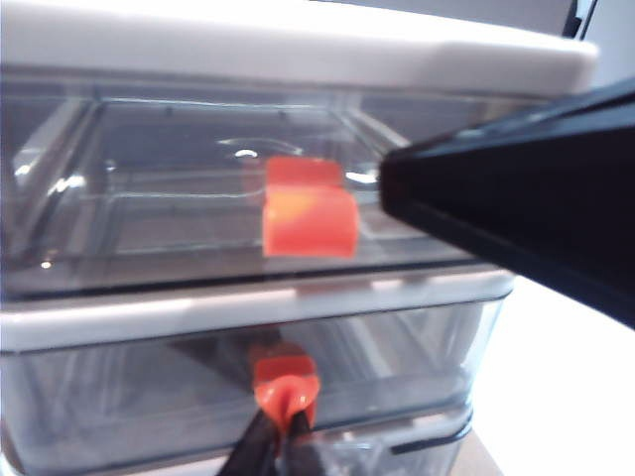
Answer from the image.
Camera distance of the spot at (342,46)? 7.9cm
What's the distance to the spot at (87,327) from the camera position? 8.5cm
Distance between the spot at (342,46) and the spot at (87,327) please 7.0cm
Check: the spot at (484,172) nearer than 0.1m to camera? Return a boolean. true
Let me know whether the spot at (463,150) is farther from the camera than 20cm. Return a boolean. false
